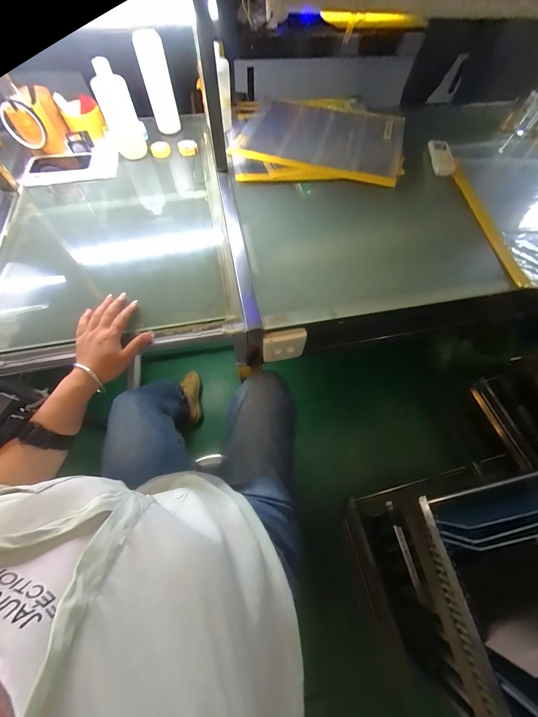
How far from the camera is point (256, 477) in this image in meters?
0.491

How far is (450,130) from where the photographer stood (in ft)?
3.064

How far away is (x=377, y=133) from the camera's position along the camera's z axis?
2.540 ft

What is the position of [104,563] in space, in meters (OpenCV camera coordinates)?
(-0.116, 0.145, 0.184)

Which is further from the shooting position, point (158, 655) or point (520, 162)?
point (520, 162)

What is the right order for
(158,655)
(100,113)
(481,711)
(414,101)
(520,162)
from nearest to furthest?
(158,655)
(481,711)
(100,113)
(520,162)
(414,101)

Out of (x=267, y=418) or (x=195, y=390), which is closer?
(x=267, y=418)

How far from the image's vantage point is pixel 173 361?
127.6 cm

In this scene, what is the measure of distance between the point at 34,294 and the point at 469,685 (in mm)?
1413

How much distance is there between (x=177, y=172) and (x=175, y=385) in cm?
68.0

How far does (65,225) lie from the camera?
69.3cm

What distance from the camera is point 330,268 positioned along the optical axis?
667 mm

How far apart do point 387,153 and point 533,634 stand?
42.74 inches

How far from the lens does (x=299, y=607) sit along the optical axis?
807mm

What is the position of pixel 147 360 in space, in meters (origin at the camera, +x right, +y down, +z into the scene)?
(-0.590, 0.009, 1.264)

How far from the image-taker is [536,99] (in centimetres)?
77.6

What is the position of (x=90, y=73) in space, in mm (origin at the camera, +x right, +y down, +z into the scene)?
(-395, -630, 578)

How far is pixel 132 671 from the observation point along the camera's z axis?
143 mm

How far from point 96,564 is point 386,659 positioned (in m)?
0.876

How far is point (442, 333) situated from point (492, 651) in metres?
1.150

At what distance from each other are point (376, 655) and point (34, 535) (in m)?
0.911

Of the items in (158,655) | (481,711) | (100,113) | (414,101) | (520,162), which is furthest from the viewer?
(414,101)

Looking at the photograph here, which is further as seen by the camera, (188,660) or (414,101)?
(414,101)
